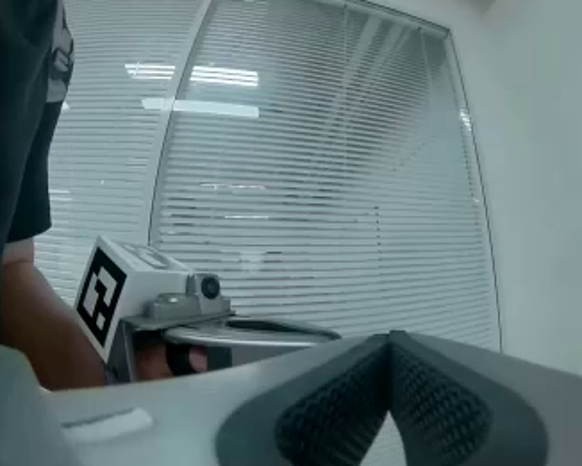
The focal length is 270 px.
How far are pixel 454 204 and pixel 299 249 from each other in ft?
1.877

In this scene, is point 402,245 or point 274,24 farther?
point 274,24

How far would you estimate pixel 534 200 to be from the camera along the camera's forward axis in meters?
0.779

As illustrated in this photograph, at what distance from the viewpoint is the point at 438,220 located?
0.828 meters

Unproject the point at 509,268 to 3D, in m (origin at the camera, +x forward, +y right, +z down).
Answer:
(0.794, 0.800, 0.164)

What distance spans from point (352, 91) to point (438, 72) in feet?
1.462

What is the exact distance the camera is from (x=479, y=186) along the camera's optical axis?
0.846m

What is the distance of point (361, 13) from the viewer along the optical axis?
0.942m

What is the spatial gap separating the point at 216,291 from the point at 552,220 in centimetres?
112.6

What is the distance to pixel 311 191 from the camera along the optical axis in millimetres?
822

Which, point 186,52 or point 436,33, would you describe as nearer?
point 186,52

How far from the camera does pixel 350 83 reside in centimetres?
88.4

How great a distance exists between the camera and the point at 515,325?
75.3cm

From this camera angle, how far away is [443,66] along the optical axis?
36.28 inches

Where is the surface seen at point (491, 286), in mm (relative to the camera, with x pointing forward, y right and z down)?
(799, 708, 223)

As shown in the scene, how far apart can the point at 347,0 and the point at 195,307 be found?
1.310 m

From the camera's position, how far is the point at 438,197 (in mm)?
839

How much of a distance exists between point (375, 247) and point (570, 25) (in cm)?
122.2

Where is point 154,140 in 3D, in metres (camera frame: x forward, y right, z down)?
(0.793, -0.416, -0.257)

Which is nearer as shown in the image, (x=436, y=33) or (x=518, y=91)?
(x=518, y=91)

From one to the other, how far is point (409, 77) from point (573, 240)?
0.912m
